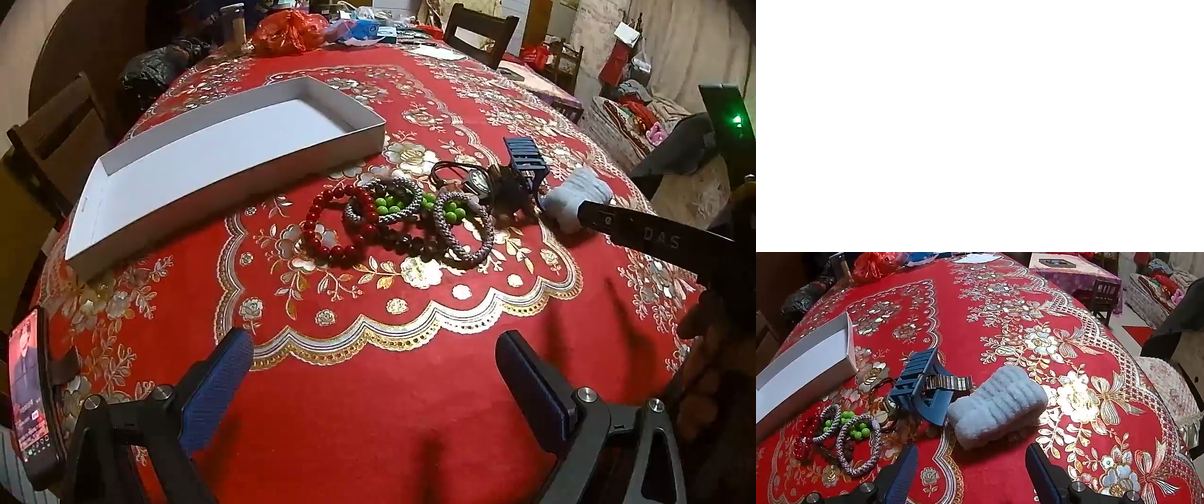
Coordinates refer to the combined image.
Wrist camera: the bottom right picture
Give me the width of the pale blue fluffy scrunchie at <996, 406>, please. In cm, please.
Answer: Somewhere near 4.9 cm.
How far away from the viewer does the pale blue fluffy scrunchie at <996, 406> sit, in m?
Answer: Looks like 0.157 m.
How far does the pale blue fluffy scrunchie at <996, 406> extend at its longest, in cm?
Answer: Probably 7.9 cm.
